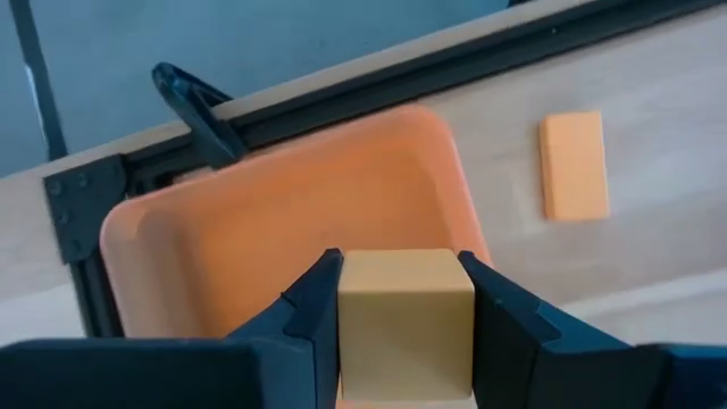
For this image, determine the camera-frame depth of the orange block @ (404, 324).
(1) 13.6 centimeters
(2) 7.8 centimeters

(2) 7.8 centimeters

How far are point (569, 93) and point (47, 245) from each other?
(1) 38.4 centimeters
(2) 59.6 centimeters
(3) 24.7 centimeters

(1) 38.4 centimeters

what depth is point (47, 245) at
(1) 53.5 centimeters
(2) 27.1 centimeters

(2) 27.1 centimeters

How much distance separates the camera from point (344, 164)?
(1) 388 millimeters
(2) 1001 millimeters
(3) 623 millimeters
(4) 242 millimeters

(4) 242 millimeters

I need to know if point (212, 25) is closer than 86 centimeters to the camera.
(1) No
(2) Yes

(2) Yes

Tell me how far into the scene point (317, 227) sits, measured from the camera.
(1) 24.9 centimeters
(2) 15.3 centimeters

(1) 24.9 centimeters

